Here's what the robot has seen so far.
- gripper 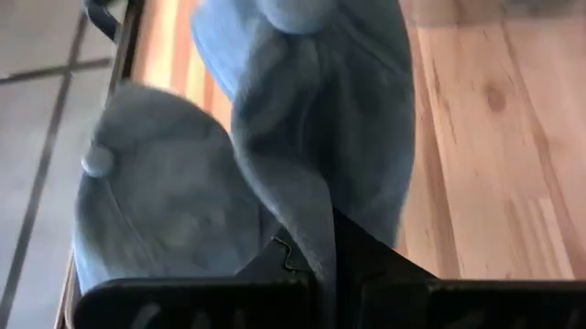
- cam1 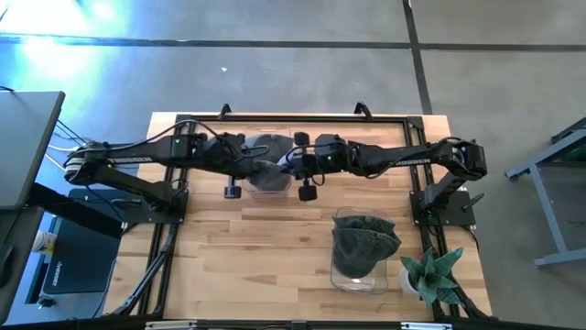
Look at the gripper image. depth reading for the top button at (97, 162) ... 17.5 cm
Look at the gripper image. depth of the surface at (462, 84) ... 32.6 cm
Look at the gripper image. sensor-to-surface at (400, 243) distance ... 29.5 cm
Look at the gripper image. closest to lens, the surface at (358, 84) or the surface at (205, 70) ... the surface at (358, 84)
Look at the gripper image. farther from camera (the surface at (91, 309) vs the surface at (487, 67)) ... the surface at (487, 67)
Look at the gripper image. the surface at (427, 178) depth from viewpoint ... 30.7 cm
